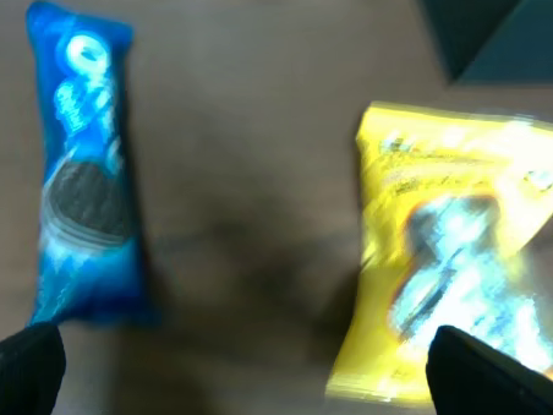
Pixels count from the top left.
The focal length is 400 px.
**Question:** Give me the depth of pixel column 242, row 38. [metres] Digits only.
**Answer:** 0.272

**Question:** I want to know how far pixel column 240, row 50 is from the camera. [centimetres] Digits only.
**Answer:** 26.7

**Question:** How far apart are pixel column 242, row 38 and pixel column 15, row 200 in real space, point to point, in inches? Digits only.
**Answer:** 7.0

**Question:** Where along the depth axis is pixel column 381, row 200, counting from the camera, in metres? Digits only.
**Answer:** 0.208

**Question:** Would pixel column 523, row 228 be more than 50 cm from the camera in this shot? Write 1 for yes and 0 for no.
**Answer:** 0

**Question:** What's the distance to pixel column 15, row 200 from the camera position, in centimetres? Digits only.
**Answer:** 20.4

